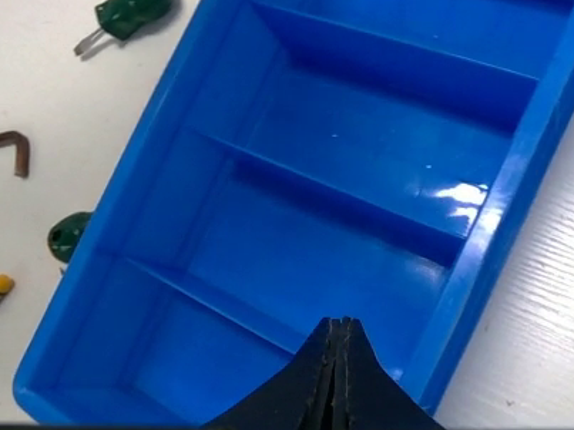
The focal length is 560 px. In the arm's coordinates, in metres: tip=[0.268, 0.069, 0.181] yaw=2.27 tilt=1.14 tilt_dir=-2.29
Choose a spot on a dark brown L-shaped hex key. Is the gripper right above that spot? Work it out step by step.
Dark brown L-shaped hex key: pixel (9, 138)
Spot straight below the gripper: (413, 355)
Gap right in the image ≈ -0.346 m
Gap up in the image ≈ 0.181 m
Image right, in the arm's axes = (cos(yaw), sin(yaw)) = (cos(2.27), sin(2.27)) = (-0.644, 0.765)
Image up, in the arm's axes = (-sin(yaw), cos(yaw)) = (-0.765, -0.644)
Move = gap right × image right + gap up × image up = -0.346 × (-0.644, 0.765) + 0.181 × (-0.765, -0.644) = (0.084, -0.381) m
Goal = tip + move = (0.268, 0.069) + (0.084, -0.381) = (0.352, -0.312) m
Length of the move = √(0.084² + (-0.381)²) = 0.390 m
Lined up (within 0.02 m)? 0.390 ≥ 0.02, so no
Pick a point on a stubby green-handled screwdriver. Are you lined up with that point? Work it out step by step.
Stubby green-handled screwdriver: pixel (141, 0)
Spot straight below the gripper: (413, 355)
Gap right in the image ≈ -0.208 m
Gap up in the image ≈ 0.258 m
Image right, in the arm's axes = (cos(yaw), sin(yaw)) = (cos(2.27), sin(2.27)) = (-0.644, 0.765)
Image up, in the arm's axes = (-sin(yaw), cos(yaw)) = (-0.765, -0.644)
Move = gap right × image right + gap up × image up = -0.208 × (-0.644, 0.765) + 0.258 × (-0.765, -0.644) = (-0.063, -0.325) m
Goal = tip + move = (0.268, 0.069) + (-0.063, -0.325) = (0.205, -0.256) m
Length of the move = √((-0.063)² + (-0.325)²) = 0.331 m
Lined up (within 0.02 m)? 0.331 ≥ 0.02, so no
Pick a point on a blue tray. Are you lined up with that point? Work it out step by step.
Blue tray: pixel (346, 135)
Spot straight below the gripper: (413, 355)
Gap right in the image ≈ -0.057 m
Gap up in the image ≈ 0.141 m
Image right, in the arm's axes = (cos(yaw), sin(yaw)) = (cos(2.27), sin(2.27)) = (-0.644, 0.765)
Image up, in the arm's axes = (-sin(yaw), cos(yaw)) = (-0.765, -0.644)
Move = gap right × image right + gap up × image up = -0.057 × (-0.644, 0.765) + 0.141 × (-0.765, -0.644) = (-0.071, -0.134) m
Goal = tip + move = (0.268, 0.069) + (-0.071, -0.134) = (0.197, -0.065) m
Length of the move = √((-0.071)² + (-0.134)²) = 0.152 m
Lined up (within 0.02 m)? 0.152 ≥ 0.02, so no
